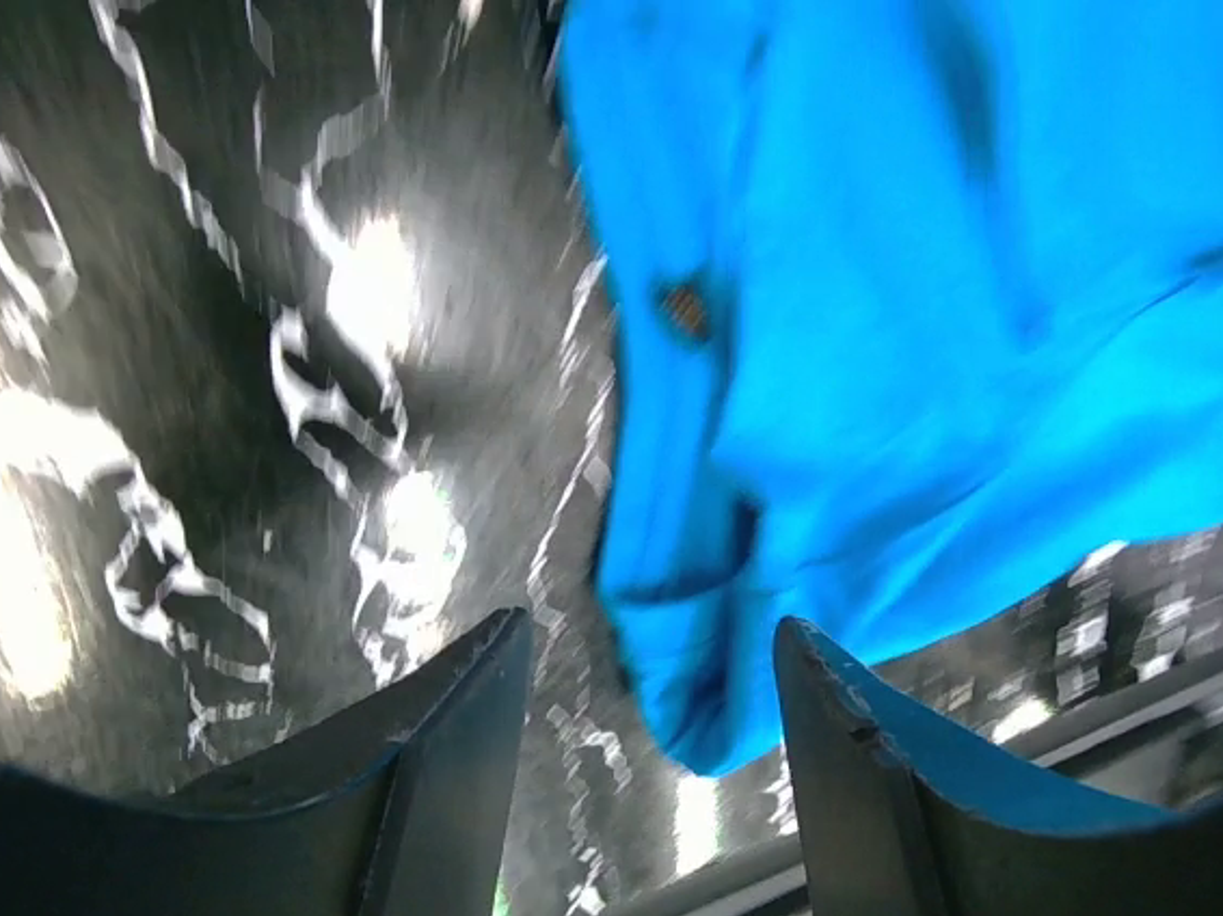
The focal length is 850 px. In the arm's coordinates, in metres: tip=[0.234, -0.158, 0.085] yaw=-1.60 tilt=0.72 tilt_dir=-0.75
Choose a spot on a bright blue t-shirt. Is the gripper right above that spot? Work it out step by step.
Bright blue t-shirt: at (1012, 253)
Where the gripper would land: (503, 513)
Error right in the picture ≈ 0.161 m
Error up in the picture ≈ 0.062 m
Picture right, in the arm's axes = (cos(yaw), sin(yaw)) = (cos(-1.60), sin(-1.60)) = (-0.029, -1.000)
Picture up, in the arm's axes = (-sin(yaw), cos(yaw)) = (1.000, -0.029)
Move = error right × picture right + error up × picture up = 0.161 × (-0.029, -1.000) + 0.062 × (1.000, -0.029) = (0.057, -0.163) m
New position = tip + move = (0.234, -0.158) + (0.057, -0.163) = (0.291, -0.321) m
Distance to move = √(0.057² + (-0.163)²) = 0.173 m
Lined up (within 0.02 m)? 0.173 ≥ 0.02, so no
